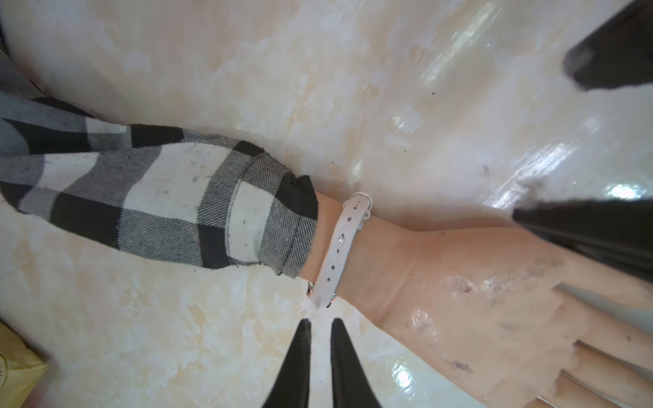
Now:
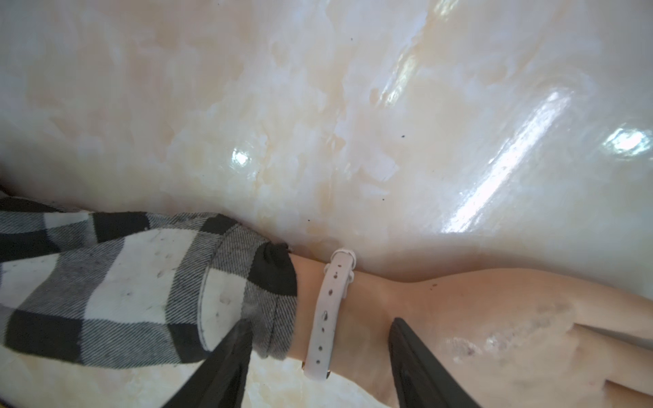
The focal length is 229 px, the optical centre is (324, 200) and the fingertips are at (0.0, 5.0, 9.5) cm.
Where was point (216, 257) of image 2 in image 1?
[248, 173]
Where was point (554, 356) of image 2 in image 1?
[539, 307]
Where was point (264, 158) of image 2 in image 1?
[302, 97]
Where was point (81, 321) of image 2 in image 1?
[120, 209]
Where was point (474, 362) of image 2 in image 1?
[469, 299]
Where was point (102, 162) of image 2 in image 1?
[147, 80]
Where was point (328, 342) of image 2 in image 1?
[341, 263]
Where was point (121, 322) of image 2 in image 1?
[156, 215]
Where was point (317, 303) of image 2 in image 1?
[335, 228]
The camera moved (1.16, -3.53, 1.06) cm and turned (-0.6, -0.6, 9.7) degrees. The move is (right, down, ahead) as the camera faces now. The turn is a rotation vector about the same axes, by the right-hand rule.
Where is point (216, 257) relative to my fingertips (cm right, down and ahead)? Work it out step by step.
Match in image 1: (248, 173)
Lens distortion: small
Corrected for the turn = (248, 173) rotated by (0.6, 0.6, -9.7) degrees = (247, 184)
Parallax in y = 184 - 257 = -73 px
Pixels from centre = 184 - 200 = -16 px
Depth = (focal length · move down - pixels from centre · move ahead) / parallax = (229 · (-3.53) - (-16) · 1.06) / (-73) = (-808.37 - (-16.96)) / (-73) = -791.41 / (-73) = 10.8 cm
Right of the camera ≈ -5.1 cm
Down from the camera ≈ 2.5 cm
Offset = (right, down, depth) - fingertips = (-5.1, 2.5, 10.8) - (0.0, 5.0, 9.5) = (-5.1, -2.5, 1.3) cm
Would closing now pinch that exact spot? no
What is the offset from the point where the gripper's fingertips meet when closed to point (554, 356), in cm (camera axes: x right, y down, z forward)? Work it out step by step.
Match in image 1: (539, 307)
Lens distortion: small
Corrected for the turn = (539, 307) rotated by (0.6, 0.6, -9.7) degrees = (558, 267)
Parallax in y = 267 - 356 = -89 px
Pixels from centre = 267 - 200 = 67 px
Depth = (focal length · move down - pixels from centre · move ahead) / parallax = (229 · (-3.53) - 67 · 1.06) / (-89) = (-808.37 - 71.02) / (-89) = -879.39 / (-89) = 9.9 cm
Right of the camera ≈ 10.0 cm
Down from the camera ≈ 6.3 cm
Offset = (right, down, depth) - fingertips = (10.0, 6.3, 9.9) - (0.0, 5.0, 9.5) = (10.0, 1.3, 0.4) cm
Would closing now pinch that exact spot? no
